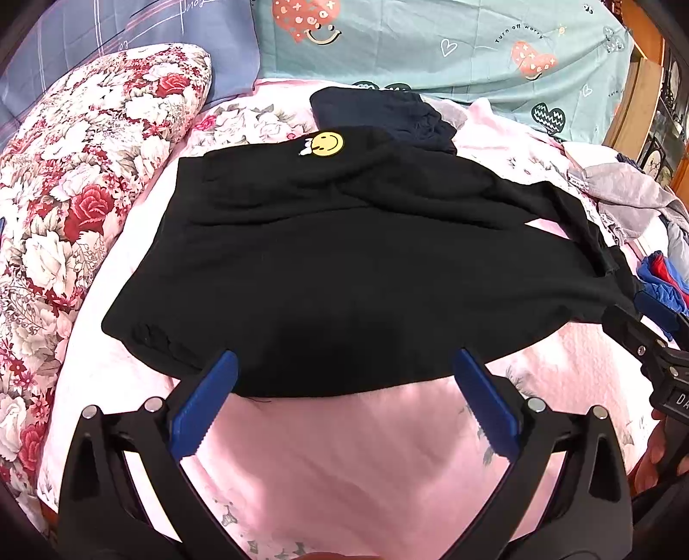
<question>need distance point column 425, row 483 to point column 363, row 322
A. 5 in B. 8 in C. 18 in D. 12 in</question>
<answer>A. 5 in</answer>
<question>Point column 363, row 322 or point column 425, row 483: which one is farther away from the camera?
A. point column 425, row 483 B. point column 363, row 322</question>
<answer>B. point column 363, row 322</answer>
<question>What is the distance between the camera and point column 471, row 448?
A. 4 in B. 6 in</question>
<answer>B. 6 in</answer>
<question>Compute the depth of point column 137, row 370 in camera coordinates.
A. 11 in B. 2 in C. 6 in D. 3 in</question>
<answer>C. 6 in</answer>
